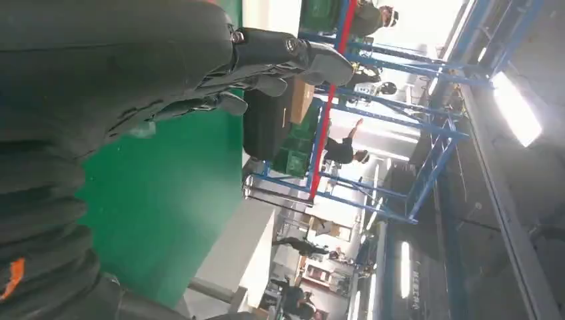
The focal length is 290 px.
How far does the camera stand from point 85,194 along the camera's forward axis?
36.7 centimetres

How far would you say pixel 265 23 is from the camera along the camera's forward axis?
0.755 m

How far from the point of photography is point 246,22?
65.3cm

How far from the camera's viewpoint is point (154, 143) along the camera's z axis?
18.49 inches

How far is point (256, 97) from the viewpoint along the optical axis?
29.76 inches

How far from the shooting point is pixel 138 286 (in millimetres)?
545
